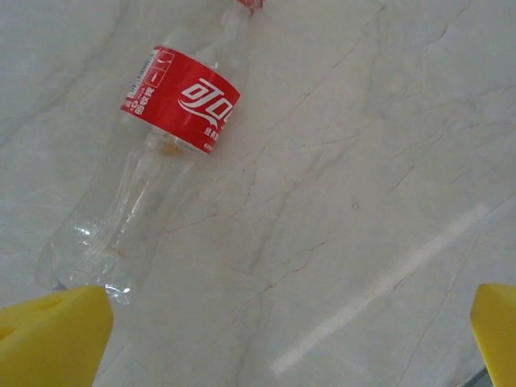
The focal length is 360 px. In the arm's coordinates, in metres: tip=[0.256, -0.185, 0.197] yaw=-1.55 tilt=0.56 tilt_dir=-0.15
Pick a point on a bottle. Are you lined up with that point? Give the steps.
Bottle: at (178, 106)
Where the gripper would land: (263, 239)
Offset right in the image ≈ -0.051 m
Offset up in the image ≈ 0.083 m
Image right, in the arm's axes = (cos(yaw), sin(yaw)) = (cos(-1.55), sin(-1.55)) = (0.021, -1.000)
Image up, in the arm's axes = (-sin(yaw), cos(yaw)) = (1.000, 0.021)
Move = offset right · image right + offset up · image up = -0.051 · (0.021, -1.000) + 0.083 · (1.000, 0.021) = (0.082, 0.053) m
Goal = tip + move = (0.256, -0.185) + (0.082, 0.053) = (0.338, -0.132) m
Length of the move = √(0.082² + 0.053²) = 0.098 m
Lined up (within 0.02 m)? 0.098 ≥ 0.02, so no
